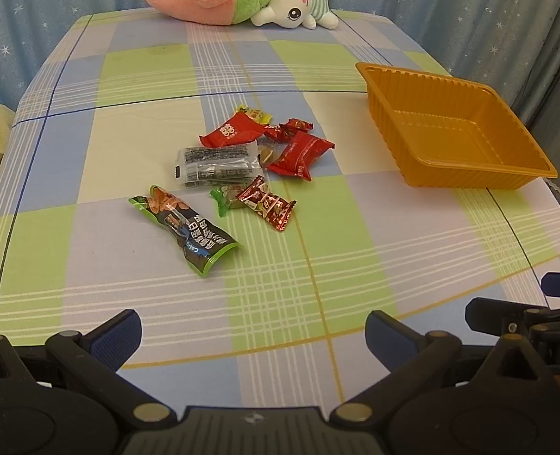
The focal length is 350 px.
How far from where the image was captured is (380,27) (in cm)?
73.2

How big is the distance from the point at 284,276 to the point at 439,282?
162mm

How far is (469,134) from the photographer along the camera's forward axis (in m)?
0.50

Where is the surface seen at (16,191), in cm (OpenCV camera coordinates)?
(-30.1, -4.2, 31.3)

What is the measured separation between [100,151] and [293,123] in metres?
0.23

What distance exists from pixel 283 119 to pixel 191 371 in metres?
0.33

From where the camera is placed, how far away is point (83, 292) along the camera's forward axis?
0.27 meters

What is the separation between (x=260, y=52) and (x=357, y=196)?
337 millimetres

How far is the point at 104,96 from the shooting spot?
42.7 centimetres

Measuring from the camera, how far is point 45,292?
25.6 centimetres

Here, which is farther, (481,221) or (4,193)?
(481,221)

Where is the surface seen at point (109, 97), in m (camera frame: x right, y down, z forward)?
(-0.240, -0.187, 0.427)

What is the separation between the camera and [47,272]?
268 mm

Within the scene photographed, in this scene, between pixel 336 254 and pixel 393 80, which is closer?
pixel 336 254

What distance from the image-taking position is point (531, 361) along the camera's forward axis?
0.07 meters

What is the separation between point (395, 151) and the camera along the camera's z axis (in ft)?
1.34

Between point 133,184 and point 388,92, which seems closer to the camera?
point 133,184

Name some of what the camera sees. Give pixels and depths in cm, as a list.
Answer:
- small red foil candy (268, 204): 33.1 cm
- checked tablecloth (309, 270): 31.4 cm
- yellow-green wrapper (255, 113): 42.2 cm
- green packet (185, 229): 29.7 cm
- flat red packet (235, 132): 37.3 cm
- red pillow pack (299, 155): 36.1 cm
